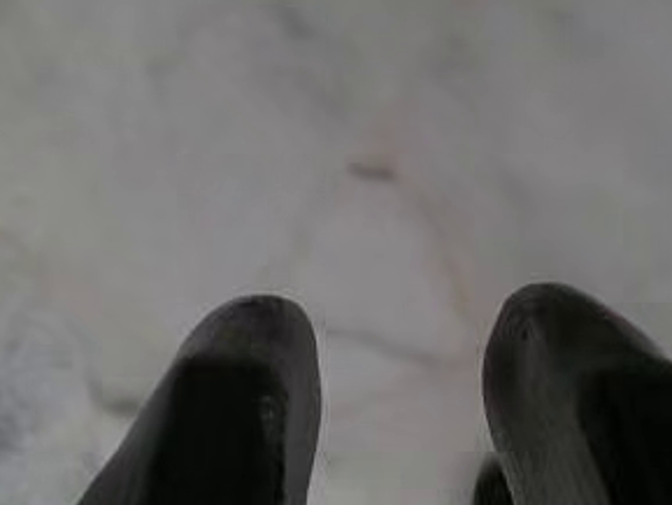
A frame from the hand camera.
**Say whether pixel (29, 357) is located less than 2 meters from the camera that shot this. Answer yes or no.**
Yes.

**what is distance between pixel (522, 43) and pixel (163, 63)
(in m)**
0.298

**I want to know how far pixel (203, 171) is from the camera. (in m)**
0.758

